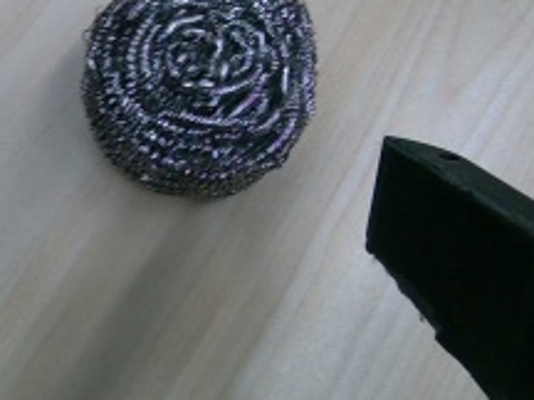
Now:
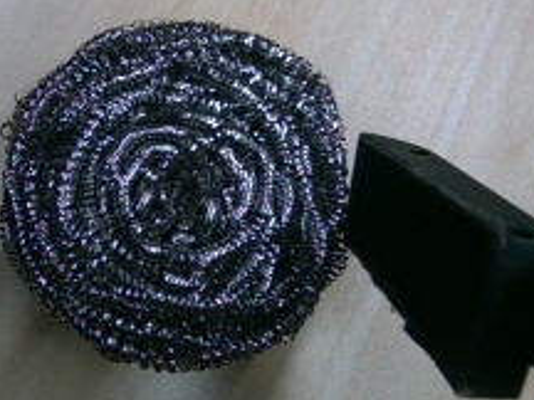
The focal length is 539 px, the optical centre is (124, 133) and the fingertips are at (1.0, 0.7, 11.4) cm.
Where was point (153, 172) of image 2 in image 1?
[188, 44]
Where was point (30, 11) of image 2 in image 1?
out of view
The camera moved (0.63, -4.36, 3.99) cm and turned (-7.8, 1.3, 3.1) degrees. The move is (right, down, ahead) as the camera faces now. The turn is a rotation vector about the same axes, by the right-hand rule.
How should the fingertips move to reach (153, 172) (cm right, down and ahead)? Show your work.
Same point in image 1: (188, 44)
Lens distortion: small
Without the rotation = (188, 44) rotated by (7.8, -1.3, -3.1) degrees = (170, -36)
Shift in y = -36 − 172 = -208 px
Pixels from centre = -36 − 133 = -169 px
Depth = (focal length × move down − pixels from centre × move ahead) / shift = (539 × (-4.36) − (-169) × 3.99) / (-208) = (-2350.04 − (-674.31)) / (-208) = -1675.73 / (-208) = 8.1 cm
Right of the camera = (x − centre x) × depth / focal length = (153 − 124) × 8.1 / 539 = 0.4 cm
Down from the camera = (y − centre y) × depth / focal length = (172 − 133) × 8.1 / 539 = 0.6 cm
Offset = (right, down, depth) − fingertips = (0.4, 0.6, 8.1) − (1.0, 0.7, 11.4) = (-0.6, -0.1, -3.3) cm
Would closing now pinch that exact spot? maybe
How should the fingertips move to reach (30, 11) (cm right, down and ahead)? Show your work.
Same point in image 1: out of view, so can't triangulate
Depth by eye ≈ 12.5 cm
Right of the camera = (x − centre x) × depth / focal length = (30 − 124) × 12.5 / 539 = -2.2 cm
Down from the camera = (y − centre y) × depth / focal length = (11 − 133) × 12.5 / 539 = -2.8 cm
Offset = (right, down, depth) − fingertips = (-2.2, -2.8, 12.5) − (1.0, 0.7, 11.4) = (-3.2, -3.5, 1.1) cm
Would closing now pinch that exact spot? no
